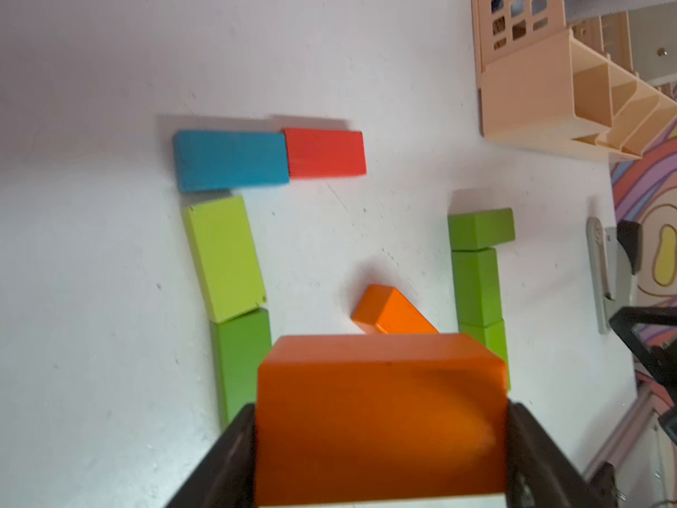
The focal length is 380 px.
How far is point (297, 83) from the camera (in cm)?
25.5
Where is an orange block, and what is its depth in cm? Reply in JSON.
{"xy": [381, 413], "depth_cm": 9.2}
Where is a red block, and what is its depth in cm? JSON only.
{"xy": [325, 154], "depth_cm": 24.7}
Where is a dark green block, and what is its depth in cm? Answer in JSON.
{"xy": [478, 229], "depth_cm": 32.1}
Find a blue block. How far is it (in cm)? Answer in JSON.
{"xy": [220, 161], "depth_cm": 20.5}
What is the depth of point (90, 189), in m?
0.18
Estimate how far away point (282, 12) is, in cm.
25.1
